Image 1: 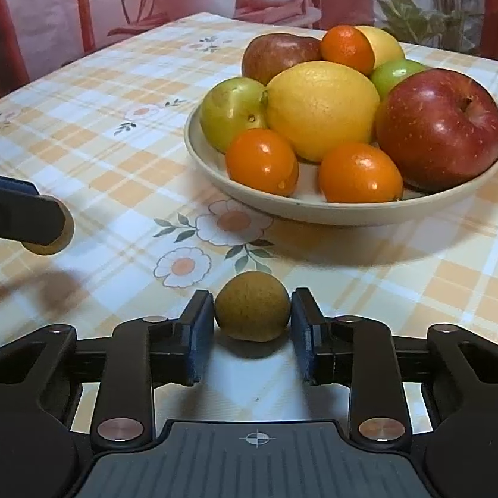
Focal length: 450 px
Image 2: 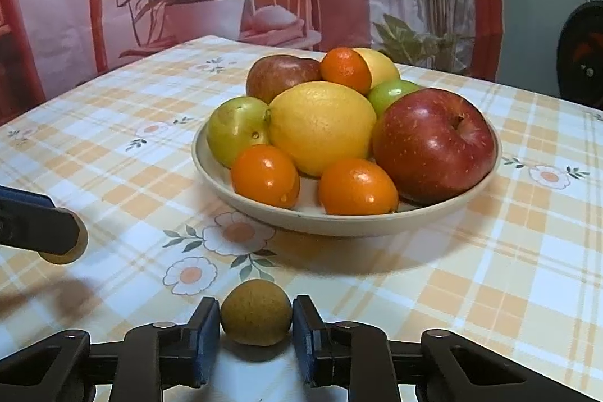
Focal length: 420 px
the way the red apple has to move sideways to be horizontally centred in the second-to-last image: left.
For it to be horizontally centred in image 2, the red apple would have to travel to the left.
